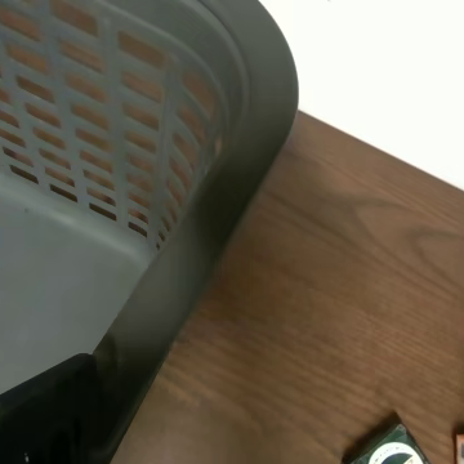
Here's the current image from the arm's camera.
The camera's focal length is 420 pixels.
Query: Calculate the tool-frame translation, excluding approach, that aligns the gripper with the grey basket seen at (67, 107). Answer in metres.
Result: Left: 0.142 m, then up: 0.028 m
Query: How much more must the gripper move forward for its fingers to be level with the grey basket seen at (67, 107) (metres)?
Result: Approximately 0.196 m
